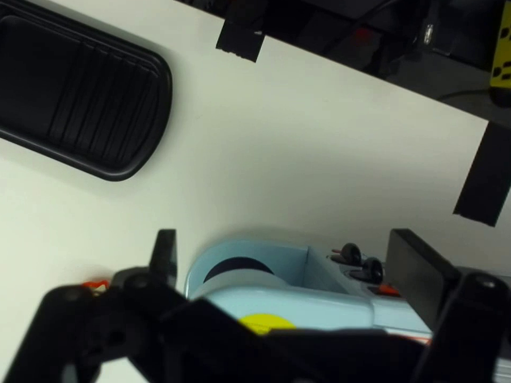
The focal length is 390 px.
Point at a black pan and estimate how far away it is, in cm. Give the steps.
Pixel: (59, 88)
Edge pixels: (32, 150), (83, 24)
Size in pixels = √((83 − 32)² + (150 − 24)²) = 136 px
True size ≈ 15.8 cm
Distance from the camera = focal length × true size ÷ size in pixels = 390 × 15.8 ÷ 136 = 45.3 cm
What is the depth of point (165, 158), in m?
0.47
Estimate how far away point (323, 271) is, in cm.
36.9
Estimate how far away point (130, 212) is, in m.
0.48
